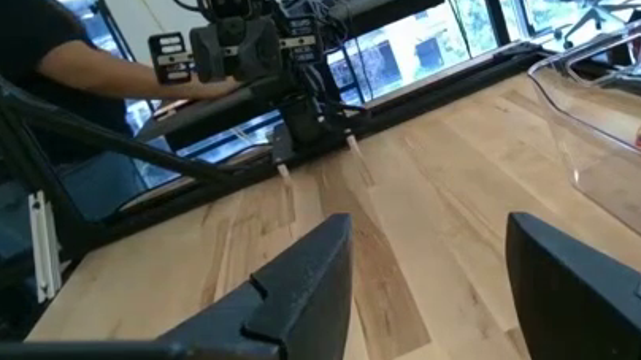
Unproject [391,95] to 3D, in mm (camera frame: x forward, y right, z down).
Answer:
(851, 119, -141)

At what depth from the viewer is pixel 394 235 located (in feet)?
1.584

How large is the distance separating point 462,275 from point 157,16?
2.677 m

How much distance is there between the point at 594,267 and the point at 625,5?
8.635 feet

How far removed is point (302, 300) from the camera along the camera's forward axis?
69 millimetres

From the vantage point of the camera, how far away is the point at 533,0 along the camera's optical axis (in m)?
2.328

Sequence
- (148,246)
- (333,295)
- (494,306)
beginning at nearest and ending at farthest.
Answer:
1. (333,295)
2. (494,306)
3. (148,246)

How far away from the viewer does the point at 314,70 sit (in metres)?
0.739

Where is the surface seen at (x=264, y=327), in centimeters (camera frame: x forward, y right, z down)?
(6.3, -0.6, 1.7)

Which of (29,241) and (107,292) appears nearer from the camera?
(107,292)

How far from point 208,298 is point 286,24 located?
311 mm

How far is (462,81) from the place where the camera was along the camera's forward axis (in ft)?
2.607

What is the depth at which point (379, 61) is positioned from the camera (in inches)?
107.17

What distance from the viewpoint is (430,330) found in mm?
354

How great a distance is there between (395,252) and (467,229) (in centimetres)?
6.6

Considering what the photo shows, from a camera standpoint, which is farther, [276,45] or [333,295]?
[276,45]

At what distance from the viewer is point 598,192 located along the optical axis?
0.406 metres

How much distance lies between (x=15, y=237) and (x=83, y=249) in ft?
0.442

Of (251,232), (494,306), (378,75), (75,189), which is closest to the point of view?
(494,306)

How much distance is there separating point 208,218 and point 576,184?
472 millimetres

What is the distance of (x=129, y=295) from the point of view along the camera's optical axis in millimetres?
598

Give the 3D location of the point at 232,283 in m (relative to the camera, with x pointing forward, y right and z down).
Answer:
(0.530, -0.084, 0.101)
